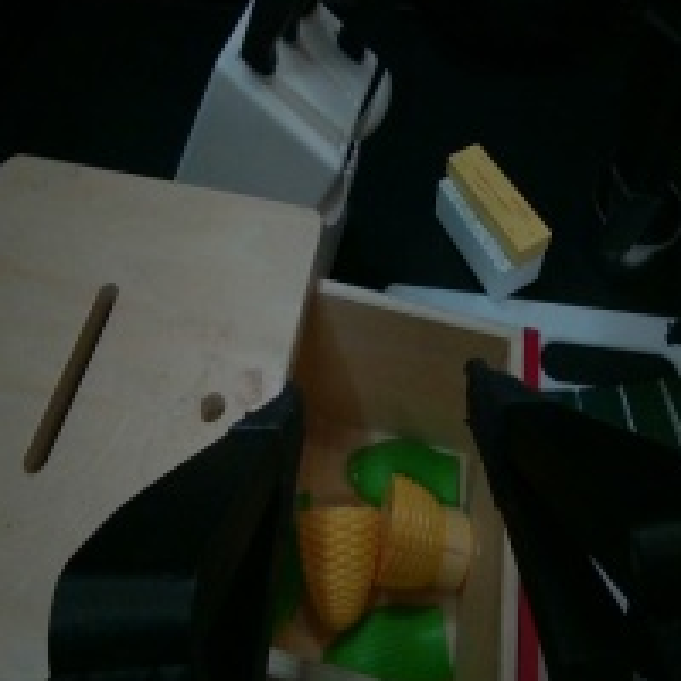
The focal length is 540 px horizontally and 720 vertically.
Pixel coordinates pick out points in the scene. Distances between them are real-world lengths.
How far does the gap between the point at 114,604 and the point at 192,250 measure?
0.157 meters

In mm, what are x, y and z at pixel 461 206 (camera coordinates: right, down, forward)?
(78, -65, 336)

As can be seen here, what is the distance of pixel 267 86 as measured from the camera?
23.2cm

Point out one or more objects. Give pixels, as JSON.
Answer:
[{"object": "corn cob", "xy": [376, 553]}, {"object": "light wooden box", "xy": [110, 355]}, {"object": "white knife block", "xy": [294, 97]}]

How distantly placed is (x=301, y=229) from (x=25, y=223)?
0.114 m

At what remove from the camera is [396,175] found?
1.258 ft

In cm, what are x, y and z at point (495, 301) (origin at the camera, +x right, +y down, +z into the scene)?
(9.6, -1.8, 32.6)

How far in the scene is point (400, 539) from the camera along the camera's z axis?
0.739 feet

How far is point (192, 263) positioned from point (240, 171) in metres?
0.056

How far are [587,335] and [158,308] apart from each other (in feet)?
0.789

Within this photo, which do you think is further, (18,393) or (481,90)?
(481,90)

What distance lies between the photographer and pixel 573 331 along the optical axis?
12.30 inches

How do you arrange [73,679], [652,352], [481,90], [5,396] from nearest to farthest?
[73,679]
[5,396]
[652,352]
[481,90]

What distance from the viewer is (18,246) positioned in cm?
22.1

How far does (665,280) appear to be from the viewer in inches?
12.87

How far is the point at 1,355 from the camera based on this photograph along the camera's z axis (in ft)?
0.655

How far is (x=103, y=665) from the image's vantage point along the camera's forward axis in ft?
0.234

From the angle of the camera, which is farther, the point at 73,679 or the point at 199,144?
the point at 199,144
